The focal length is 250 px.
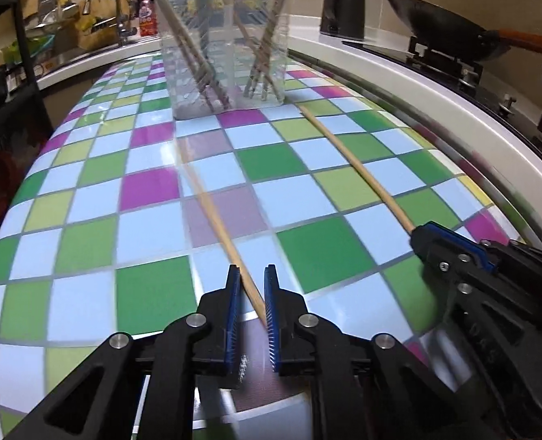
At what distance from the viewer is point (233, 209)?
0.165m

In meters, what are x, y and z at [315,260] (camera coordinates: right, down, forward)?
(0.026, 0.023, 0.140)

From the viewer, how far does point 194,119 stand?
0.850 feet

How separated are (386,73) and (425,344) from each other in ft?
1.195

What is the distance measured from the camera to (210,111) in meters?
0.267

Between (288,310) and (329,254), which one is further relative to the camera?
(329,254)

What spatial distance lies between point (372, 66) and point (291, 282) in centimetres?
37.3

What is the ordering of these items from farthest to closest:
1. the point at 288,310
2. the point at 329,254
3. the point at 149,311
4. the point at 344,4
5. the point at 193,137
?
the point at 344,4 > the point at 193,137 > the point at 329,254 > the point at 149,311 > the point at 288,310

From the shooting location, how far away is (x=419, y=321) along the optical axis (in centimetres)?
11.4

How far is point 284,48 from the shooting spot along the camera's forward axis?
0.787ft

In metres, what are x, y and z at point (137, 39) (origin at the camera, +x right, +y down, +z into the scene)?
(-0.639, -0.886, 0.855)

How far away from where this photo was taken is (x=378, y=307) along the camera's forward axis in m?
0.121

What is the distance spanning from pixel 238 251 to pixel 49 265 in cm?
13.4

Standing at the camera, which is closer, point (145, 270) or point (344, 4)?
point (145, 270)

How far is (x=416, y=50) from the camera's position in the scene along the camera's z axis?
48.8 centimetres

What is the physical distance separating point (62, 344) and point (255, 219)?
0.473ft

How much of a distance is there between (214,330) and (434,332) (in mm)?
119

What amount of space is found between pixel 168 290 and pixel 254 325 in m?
0.050

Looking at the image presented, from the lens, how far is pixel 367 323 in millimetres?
115

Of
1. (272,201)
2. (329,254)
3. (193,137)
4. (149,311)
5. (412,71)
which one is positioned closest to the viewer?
(149,311)

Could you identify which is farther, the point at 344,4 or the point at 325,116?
the point at 344,4

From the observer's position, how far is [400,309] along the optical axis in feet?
0.393

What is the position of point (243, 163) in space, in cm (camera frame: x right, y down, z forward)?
(-2.2, -4.6, 20.0)
